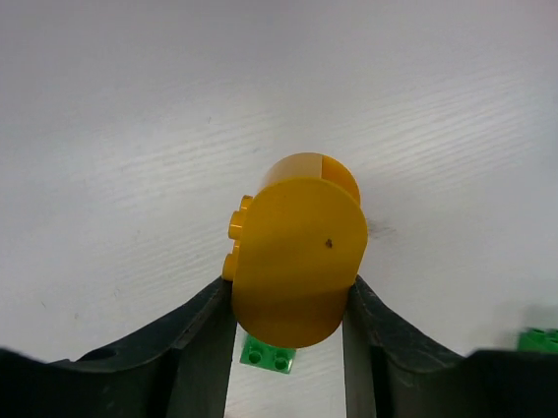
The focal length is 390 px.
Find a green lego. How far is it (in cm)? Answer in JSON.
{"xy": [259, 354], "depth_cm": 22.6}
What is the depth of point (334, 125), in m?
0.229
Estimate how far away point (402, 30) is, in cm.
22.3
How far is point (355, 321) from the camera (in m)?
0.104
